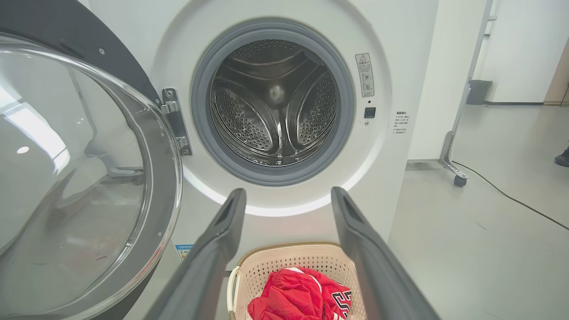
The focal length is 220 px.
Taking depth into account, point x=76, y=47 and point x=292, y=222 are 0.479 m apart.
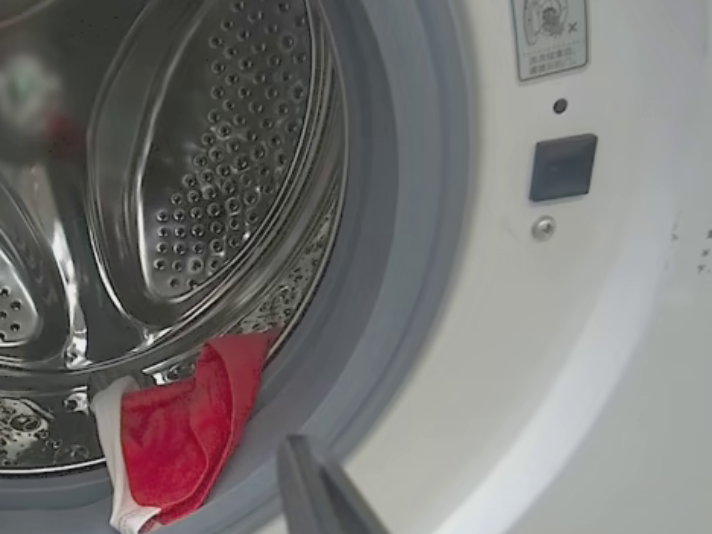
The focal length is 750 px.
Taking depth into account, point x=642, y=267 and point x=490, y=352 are 0.053 m apart.
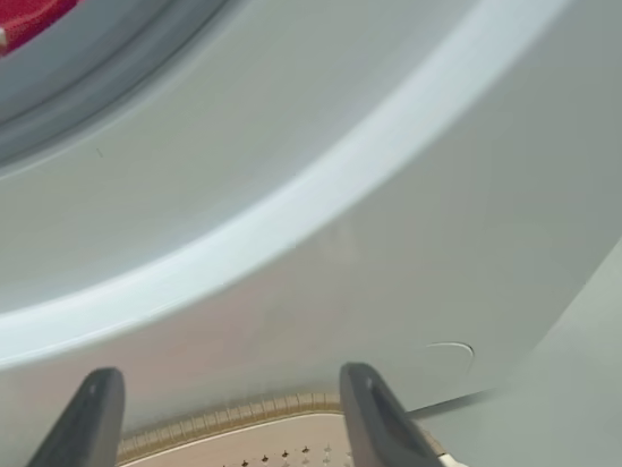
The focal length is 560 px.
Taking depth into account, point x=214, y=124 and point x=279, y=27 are 0.031 m apart.
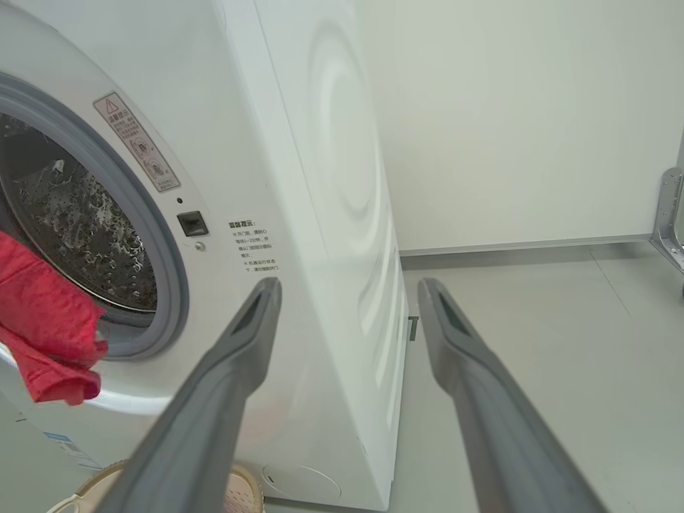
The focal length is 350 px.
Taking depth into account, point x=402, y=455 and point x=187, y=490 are 0.573 m apart.
